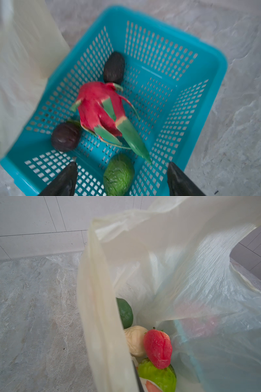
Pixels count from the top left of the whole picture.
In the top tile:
nearer item, the dragon fruit at [100, 108] vs the dark round fruit at [65, 137] - the dragon fruit
nearer item, the dark oval fruit at [114, 67] vs the wrinkled green fruit at [118, 172] - the wrinkled green fruit
the dark round fruit at [65, 137] breadth - 5.5 centimetres
